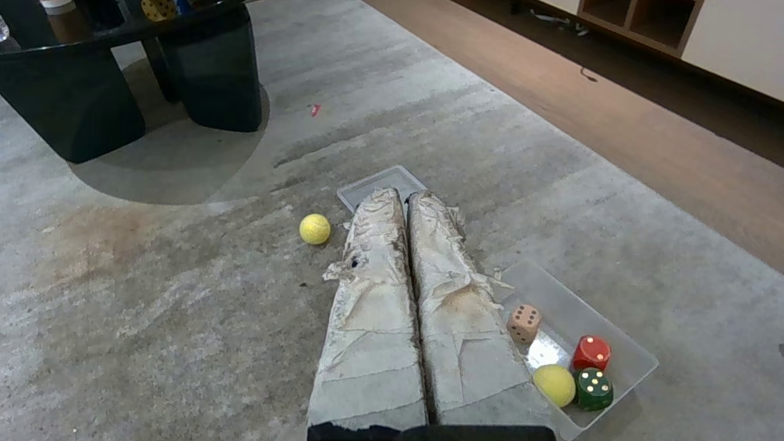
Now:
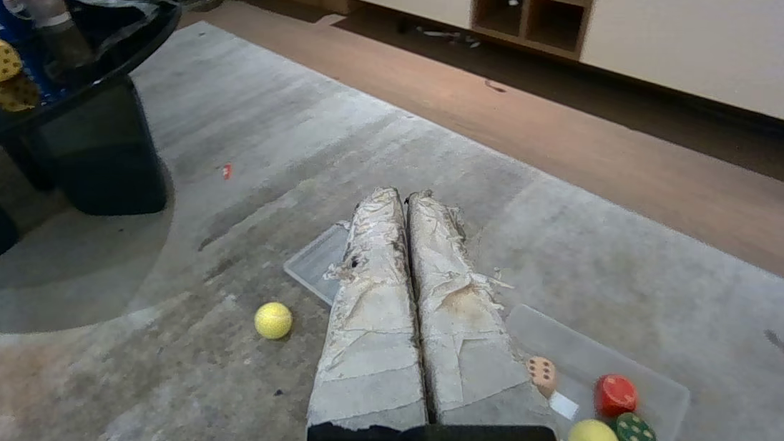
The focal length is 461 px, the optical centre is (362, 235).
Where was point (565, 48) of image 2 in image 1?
[668, 44]
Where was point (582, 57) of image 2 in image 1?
[683, 55]
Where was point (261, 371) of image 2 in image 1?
[295, 266]
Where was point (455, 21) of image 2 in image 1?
[564, 5]
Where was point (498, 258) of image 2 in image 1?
[530, 225]
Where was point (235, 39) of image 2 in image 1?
[356, 0]
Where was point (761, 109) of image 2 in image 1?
out of view
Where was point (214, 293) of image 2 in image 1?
[276, 201]
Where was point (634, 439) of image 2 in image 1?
[590, 389]
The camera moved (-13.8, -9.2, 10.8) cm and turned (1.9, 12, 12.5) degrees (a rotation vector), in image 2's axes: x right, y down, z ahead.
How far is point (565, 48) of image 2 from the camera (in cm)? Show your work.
Match in image 1: (668, 44)
Lens distortion: small
With the camera's turn undone = (668, 44) rotated by (-1.9, -12, -12.5) degrees = (502, 34)
Parallax in x = 502 - 565 = -63 px
Pixels from centre = 502 - 362 = 140 px
Depth = (focal length · move right - pixels from centre · move ahead) / parallax = (461 · (-13.8) - 140 · 10.8) / (-63) = (-6361.8 - 1512) / (-63) = -7873.8 / (-63) = 125.0 cm
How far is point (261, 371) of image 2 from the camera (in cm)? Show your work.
Match in image 1: (295, 266)
Lens distortion: small
With the camera's turn undone = (295, 266) rotated by (-1.9, -12, -12.5) degrees = (203, 309)
Parallax in y = 309 - 371 = -62 px
Pixels from centre = 309 - 235 = 74 px
Depth = (focal length · move down - pixels from centre · move ahead) / parallax = (461 · (-9.2) - 74 · 10.8) / (-62) = (-4241.2 - 799.2) / (-62) = -5040.4 / (-62) = 81.3 cm
